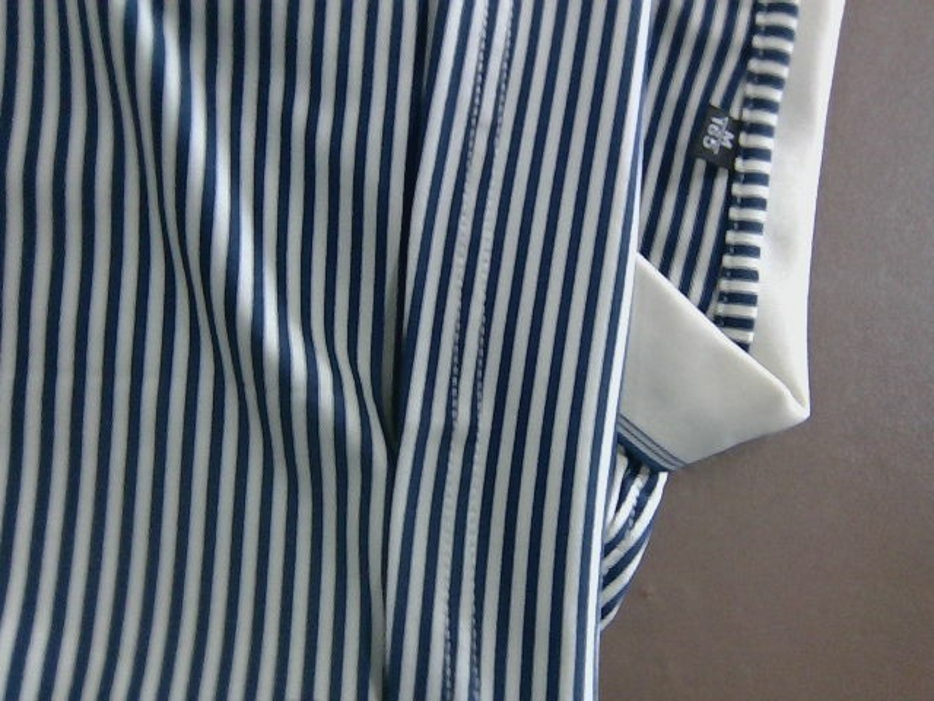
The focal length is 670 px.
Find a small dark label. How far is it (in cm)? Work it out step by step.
Location: (715, 142)
Endpoints: (709, 161), (729, 115)
Apparent size = √((729 − 709)² + (161 − 115)²) = 50 px
Real size ≈ 1.3 cm
Depth = focal length × real size ÷ apparent size = 670 × 1.3 ÷ 50 = 17.4 cm
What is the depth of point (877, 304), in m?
0.205
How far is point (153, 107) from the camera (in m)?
0.152
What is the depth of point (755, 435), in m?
0.180
